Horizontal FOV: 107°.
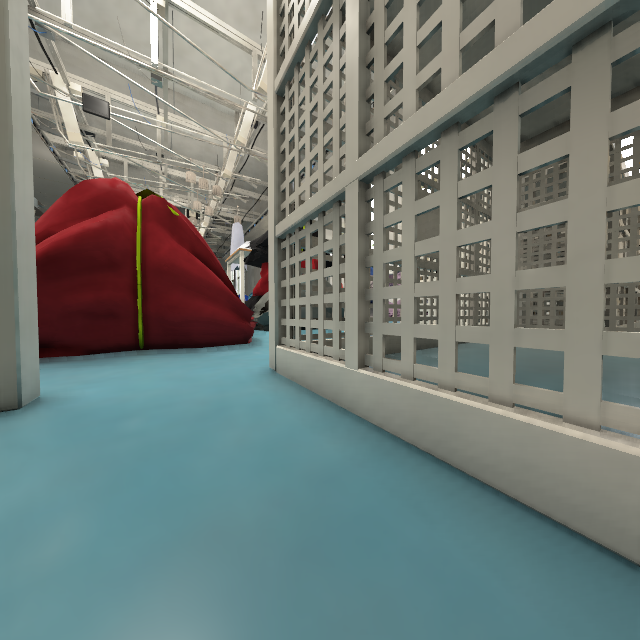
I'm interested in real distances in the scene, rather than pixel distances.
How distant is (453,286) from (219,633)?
0.16 metres

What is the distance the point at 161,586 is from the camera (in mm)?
73

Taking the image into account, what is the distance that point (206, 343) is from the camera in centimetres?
59.1

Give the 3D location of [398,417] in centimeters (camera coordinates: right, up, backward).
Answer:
(5.3, -6.6, -15.8)

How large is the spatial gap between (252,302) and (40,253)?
1069 millimetres

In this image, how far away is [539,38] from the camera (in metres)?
0.10

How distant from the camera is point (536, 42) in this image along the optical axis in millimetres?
97

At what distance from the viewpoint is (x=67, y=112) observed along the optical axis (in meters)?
2.62

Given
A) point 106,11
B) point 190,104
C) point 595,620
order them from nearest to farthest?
point 595,620 < point 106,11 < point 190,104

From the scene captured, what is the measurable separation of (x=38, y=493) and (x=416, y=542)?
172 millimetres

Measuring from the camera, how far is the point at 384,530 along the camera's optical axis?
9.2 centimetres

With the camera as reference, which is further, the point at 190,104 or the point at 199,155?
the point at 199,155

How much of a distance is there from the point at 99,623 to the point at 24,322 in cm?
27.3

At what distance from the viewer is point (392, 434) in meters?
0.16

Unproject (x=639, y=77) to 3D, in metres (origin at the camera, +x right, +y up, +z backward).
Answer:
(0.708, 0.537, -0.519)

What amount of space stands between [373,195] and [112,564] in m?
0.24

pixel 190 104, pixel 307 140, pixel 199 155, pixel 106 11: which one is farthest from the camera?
pixel 199 155

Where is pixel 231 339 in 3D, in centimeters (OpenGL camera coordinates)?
(-23.8, -5.2, -63.1)

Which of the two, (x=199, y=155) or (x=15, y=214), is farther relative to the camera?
(x=199, y=155)

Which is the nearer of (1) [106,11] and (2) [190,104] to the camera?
(1) [106,11]

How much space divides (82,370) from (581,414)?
53.5 cm

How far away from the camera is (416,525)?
0.09 meters

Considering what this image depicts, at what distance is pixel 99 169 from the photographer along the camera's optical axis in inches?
150.82
